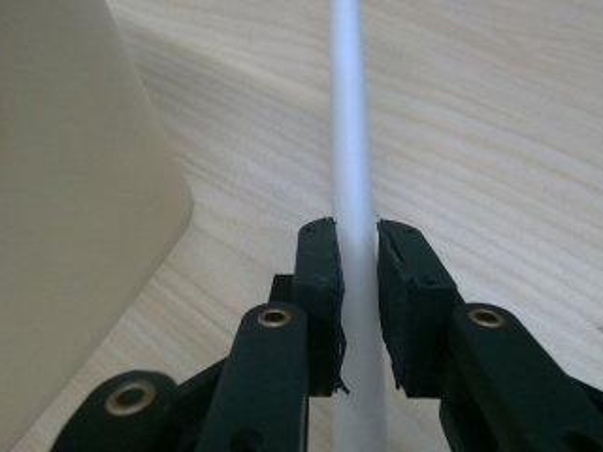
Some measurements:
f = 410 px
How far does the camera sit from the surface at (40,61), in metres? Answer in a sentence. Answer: The surface at (40,61) has a depth from the camera of 0.090 metres.
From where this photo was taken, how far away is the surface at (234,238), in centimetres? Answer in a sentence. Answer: The distance between the lens and the surface at (234,238) is 16.6 centimetres.
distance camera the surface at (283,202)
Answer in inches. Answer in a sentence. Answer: From where the picture was taken, the surface at (283,202) is about 6.8 inches away.
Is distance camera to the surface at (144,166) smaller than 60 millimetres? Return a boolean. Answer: false
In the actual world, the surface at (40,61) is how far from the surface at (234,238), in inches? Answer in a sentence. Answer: The direct distance between the surface at (40,61) and the surface at (234,238) works out to 3.6 inches.
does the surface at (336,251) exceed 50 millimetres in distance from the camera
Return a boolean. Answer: true
